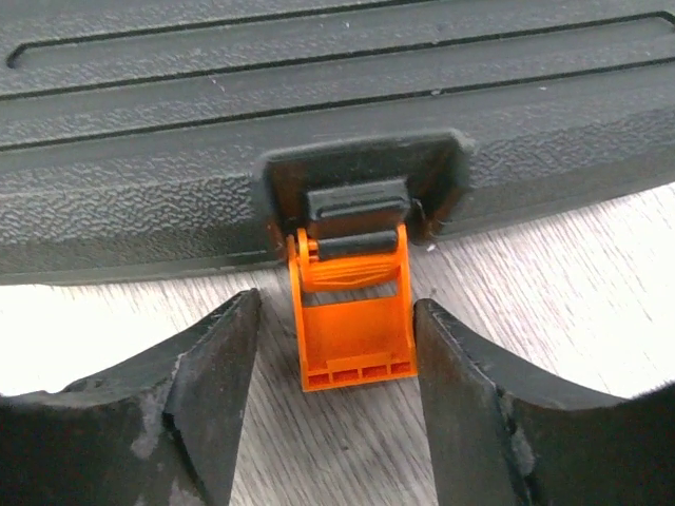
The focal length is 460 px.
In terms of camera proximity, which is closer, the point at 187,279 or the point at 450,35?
the point at 450,35

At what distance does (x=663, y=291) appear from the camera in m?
0.162

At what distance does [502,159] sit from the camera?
0.099m

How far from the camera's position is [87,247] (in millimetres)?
98

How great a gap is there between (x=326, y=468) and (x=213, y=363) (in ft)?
0.218

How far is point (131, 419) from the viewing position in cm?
6.3

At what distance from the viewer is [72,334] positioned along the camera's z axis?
151mm

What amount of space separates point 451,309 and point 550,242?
0.045 m

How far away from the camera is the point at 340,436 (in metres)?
0.147

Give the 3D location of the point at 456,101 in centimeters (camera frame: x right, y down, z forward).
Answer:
(2.6, -3.4, 10.1)

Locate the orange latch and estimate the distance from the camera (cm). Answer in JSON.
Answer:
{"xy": [353, 329], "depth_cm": 13.8}

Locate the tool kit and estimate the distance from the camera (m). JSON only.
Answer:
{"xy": [315, 95], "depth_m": 0.099}

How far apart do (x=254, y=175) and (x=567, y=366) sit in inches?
4.96

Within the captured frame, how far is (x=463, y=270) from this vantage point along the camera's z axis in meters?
0.160

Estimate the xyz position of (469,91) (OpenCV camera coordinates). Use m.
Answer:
(0.030, -0.036, 0.102)

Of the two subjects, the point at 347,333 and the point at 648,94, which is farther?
the point at 347,333

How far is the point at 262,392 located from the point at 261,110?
9.2 cm

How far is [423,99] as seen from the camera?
101mm
